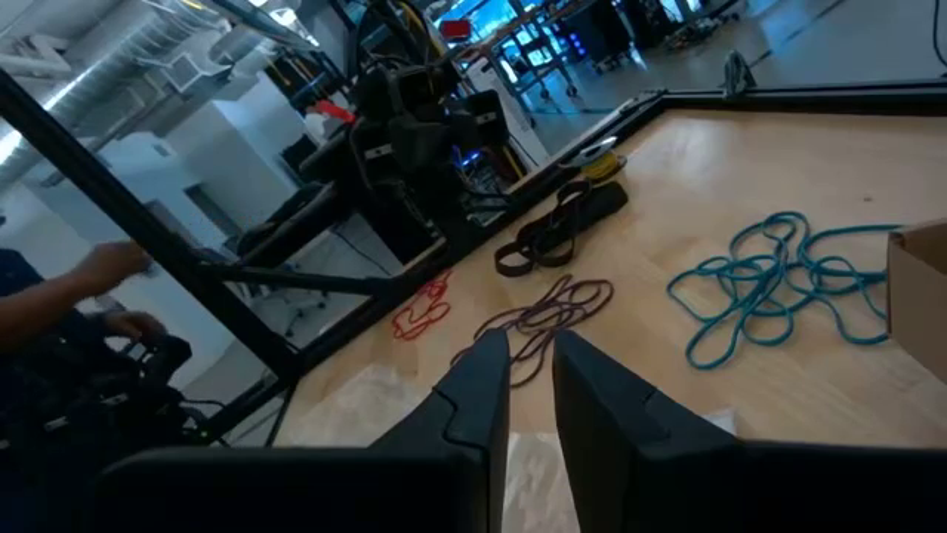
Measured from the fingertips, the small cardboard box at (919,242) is 18.0 centimetres away.
